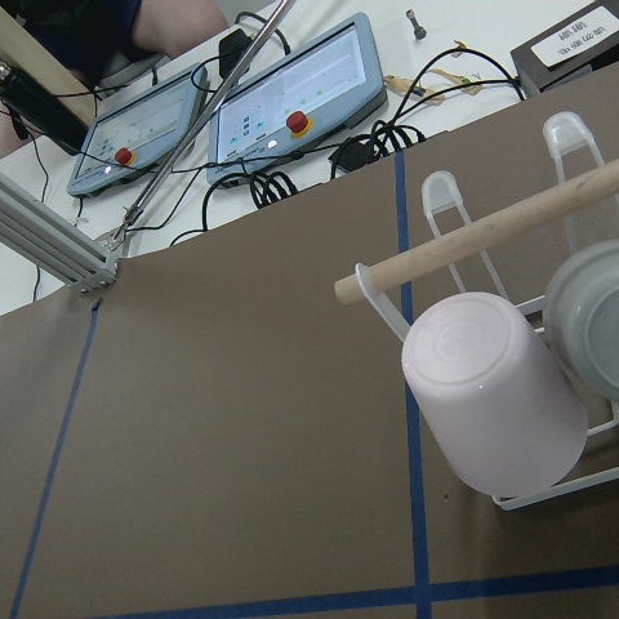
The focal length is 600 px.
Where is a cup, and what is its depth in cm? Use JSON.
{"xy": [502, 409], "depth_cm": 24.5}
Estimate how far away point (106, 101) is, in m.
1.30
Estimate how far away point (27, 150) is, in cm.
141.7
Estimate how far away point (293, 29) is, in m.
1.06
